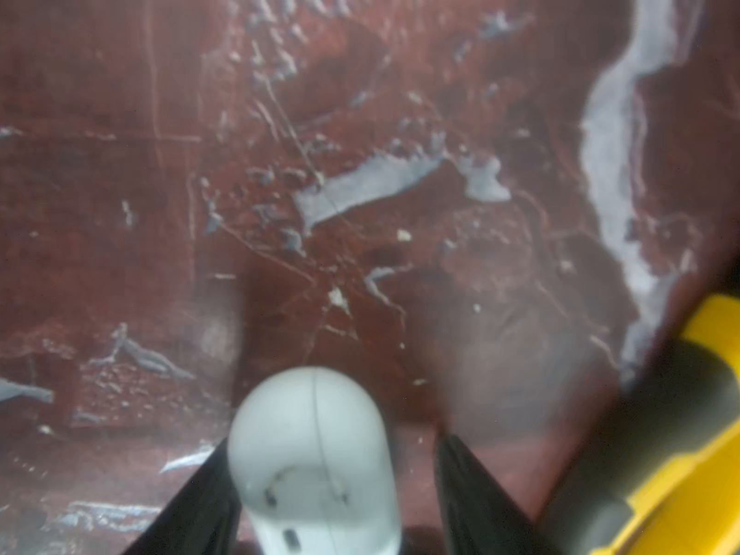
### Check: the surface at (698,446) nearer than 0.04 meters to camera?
No.

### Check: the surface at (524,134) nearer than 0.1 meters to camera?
Yes.

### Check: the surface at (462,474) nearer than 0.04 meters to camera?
No.

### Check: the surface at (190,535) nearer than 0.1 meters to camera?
Yes.

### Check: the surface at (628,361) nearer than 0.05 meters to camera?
No.

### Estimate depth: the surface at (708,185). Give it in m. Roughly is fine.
0.08

